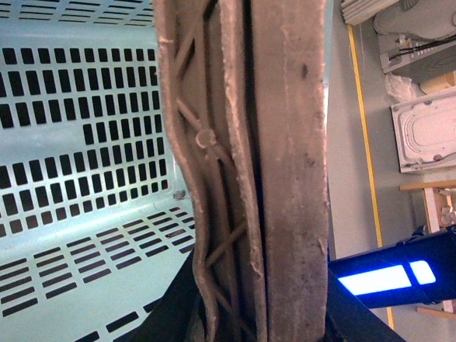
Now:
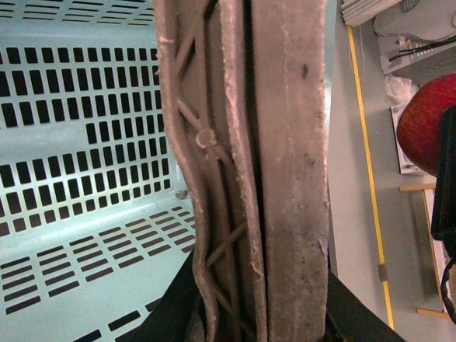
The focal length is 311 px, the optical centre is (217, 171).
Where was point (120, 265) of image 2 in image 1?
[117, 266]
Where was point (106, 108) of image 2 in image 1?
[103, 109]
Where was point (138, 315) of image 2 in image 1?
[136, 317]
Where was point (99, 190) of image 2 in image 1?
[96, 190]
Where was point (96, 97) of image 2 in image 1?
[93, 98]
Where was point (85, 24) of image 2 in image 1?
[81, 24]
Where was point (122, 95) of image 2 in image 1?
[119, 95]
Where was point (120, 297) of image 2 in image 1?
[116, 296]
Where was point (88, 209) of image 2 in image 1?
[86, 210]
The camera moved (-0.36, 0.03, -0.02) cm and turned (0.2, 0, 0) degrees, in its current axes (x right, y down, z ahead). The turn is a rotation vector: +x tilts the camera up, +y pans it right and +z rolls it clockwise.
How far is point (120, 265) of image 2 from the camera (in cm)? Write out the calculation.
In image 1: (117, 266)
Lens distortion: small
With the camera's turn undone = (117, 266) rotated by (-0.2, 0, 0) degrees = (117, 267)
Shift in x = 117 - 120 = -3 px, too small to triangulate
Estimated depth ≈ 26.9 cm
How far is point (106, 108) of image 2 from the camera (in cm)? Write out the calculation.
In image 1: (103, 109)
Lens distortion: small
With the camera's turn undone = (103, 109) rotated by (-0.2, 0, 0) degrees = (103, 110)
Shift in x = 103 - 106 = -3 px, too small to triangulate
Estimated depth ≈ 31.0 cm
